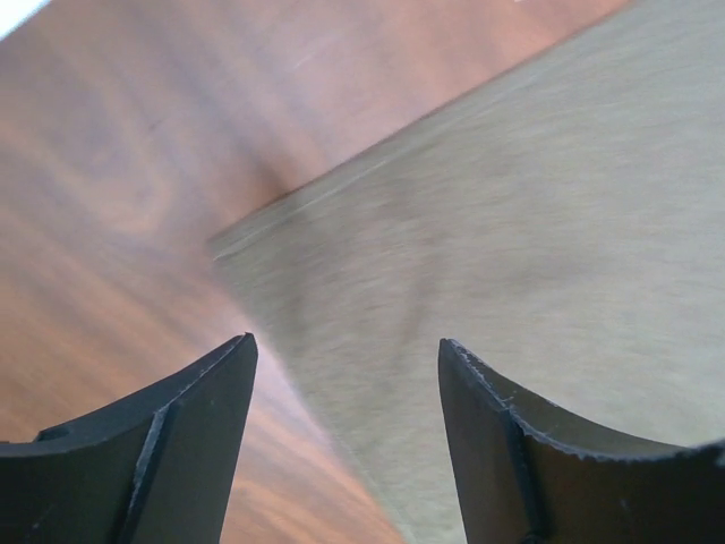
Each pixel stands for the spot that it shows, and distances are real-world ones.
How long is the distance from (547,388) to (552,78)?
0.19 m

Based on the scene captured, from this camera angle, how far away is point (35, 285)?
0.684ft

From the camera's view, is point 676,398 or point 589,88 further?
point 676,398

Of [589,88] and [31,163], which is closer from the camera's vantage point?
[31,163]

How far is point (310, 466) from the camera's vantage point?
26.8 cm

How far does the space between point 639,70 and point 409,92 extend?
128 millimetres

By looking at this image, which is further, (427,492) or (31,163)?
(427,492)

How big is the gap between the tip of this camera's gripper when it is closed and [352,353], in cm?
10.5

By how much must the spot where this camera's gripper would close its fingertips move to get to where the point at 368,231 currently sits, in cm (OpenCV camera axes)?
(0.8, -4.7, 8.4)

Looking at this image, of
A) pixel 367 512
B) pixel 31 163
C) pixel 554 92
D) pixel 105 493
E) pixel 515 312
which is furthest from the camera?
pixel 367 512

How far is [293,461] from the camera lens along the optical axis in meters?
0.27

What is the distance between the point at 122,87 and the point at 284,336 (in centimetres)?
14.0

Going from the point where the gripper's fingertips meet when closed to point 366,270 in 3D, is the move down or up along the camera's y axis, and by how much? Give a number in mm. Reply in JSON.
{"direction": "up", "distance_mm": 27}

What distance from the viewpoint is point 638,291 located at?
10.88 inches

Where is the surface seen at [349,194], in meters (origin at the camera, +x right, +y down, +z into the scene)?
(-0.010, -0.041, 0.224)

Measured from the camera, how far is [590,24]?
0.22 m

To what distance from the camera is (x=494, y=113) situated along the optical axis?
226 millimetres

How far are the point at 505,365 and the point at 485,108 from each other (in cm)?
15.2

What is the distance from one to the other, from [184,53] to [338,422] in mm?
207

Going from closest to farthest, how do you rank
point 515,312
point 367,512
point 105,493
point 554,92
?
point 105,493, point 554,92, point 515,312, point 367,512

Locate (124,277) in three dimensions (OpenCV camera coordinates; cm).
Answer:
(-12.1, 0.1, 21.5)

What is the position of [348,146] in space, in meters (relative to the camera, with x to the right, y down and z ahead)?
(-0.011, -0.063, 0.217)

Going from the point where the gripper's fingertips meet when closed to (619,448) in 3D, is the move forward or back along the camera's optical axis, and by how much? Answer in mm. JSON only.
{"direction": "back", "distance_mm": 85}

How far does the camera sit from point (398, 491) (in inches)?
11.31

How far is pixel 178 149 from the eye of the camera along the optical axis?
203mm

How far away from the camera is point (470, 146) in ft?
0.75

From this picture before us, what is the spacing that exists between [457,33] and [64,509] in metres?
0.23
